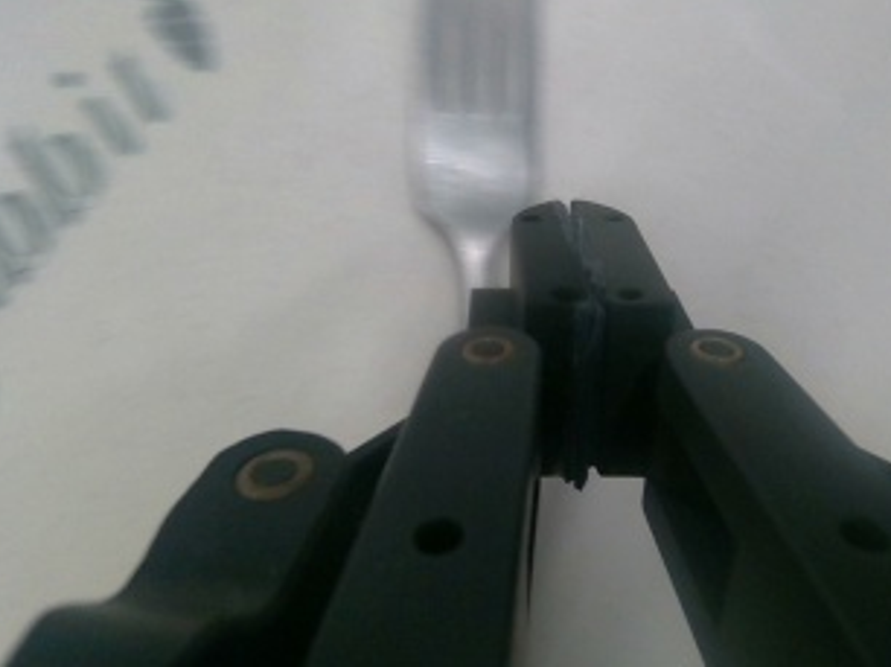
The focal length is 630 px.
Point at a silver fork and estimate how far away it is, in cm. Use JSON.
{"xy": [478, 129], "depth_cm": 12.1}
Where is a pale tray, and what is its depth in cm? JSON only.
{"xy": [840, 144], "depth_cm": 13.4}
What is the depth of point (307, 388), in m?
0.115
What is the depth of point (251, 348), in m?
0.114
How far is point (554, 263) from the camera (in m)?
0.096
